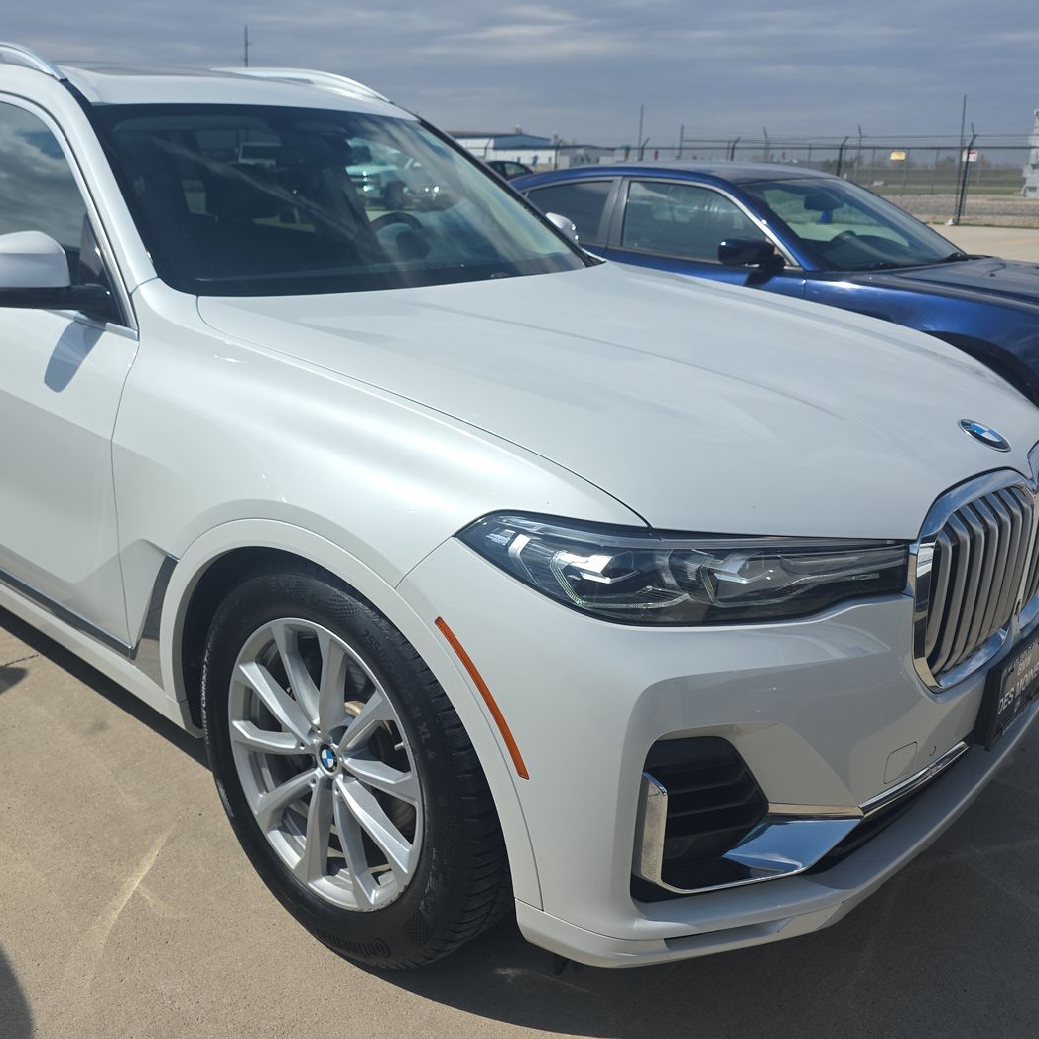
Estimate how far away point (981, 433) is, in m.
1.940
